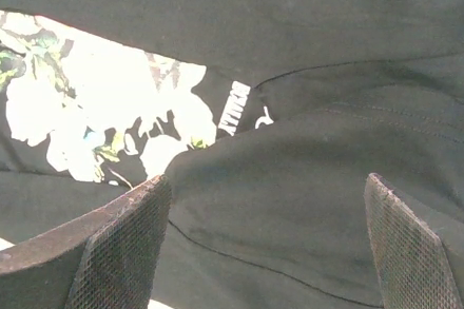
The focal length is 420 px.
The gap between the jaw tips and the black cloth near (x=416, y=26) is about 13.4 cm.
